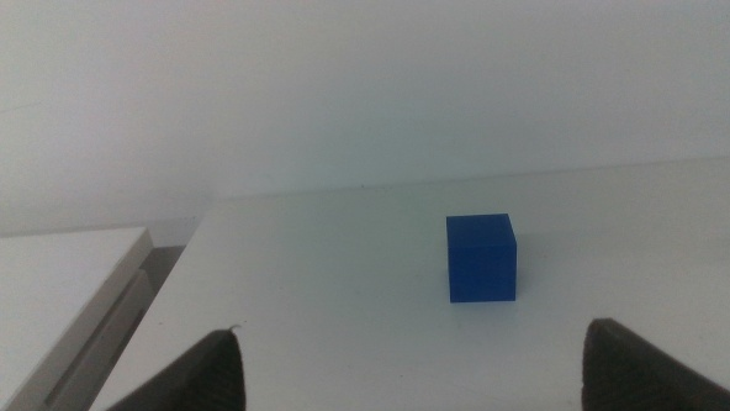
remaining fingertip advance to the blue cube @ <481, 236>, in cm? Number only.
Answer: 28.0
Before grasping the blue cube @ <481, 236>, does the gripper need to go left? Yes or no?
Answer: no
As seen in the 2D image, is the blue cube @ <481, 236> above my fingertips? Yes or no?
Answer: yes
